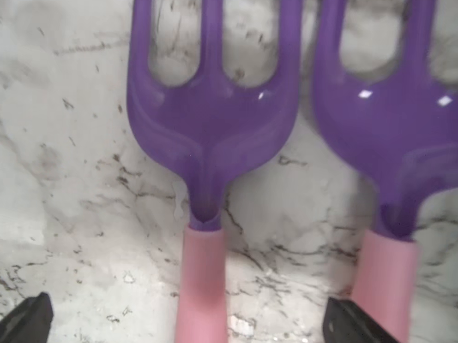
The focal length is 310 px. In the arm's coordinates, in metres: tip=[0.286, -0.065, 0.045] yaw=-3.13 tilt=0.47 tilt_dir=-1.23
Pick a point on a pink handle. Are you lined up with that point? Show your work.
Pink handle: at (385, 282)
Spot straight below the gripper: (194, 275)
Offset right in the image ≈ 0.067 m
Offset up in the image ≈ 0.001 m
Image right, in the arm's axes = (cos(yaw), sin(yaw)) = (cos(-3.13), sin(-3.13)) = (-1.000, -0.012)
Image up, in the arm's axes = (-sin(yaw), cos(yaw)) = (0.012, -1.000)
Move = offset right × image right + offset up × image up = 0.067 × (-1.000, -0.012) + 0.001 × (0.012, -1.000) = (-0.067, -0.002) m
Target = tip + move = (0.286, -0.065) + (-0.067, -0.002) = (0.219, -0.067) m
Distance to move = √((-0.067)² + (-0.002)²) = 0.067 m
Lined up (within 0.02 m)? 0.067 ≥ 0.02, so no
